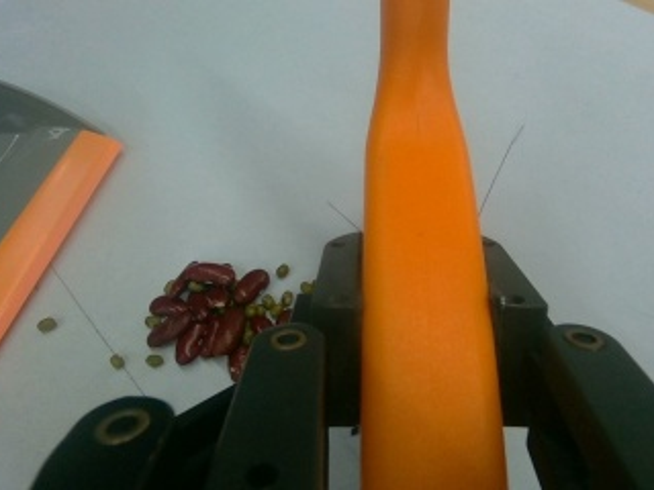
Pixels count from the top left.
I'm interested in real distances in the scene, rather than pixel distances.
The distance from the spot at pixel (225, 135) to the spot at pixel (471, 311) is 155mm.
The distance between the lens and the spot at pixel (575, 29) is 225mm.
The range from the camera to the spot at pixel (471, 311) is 78mm.
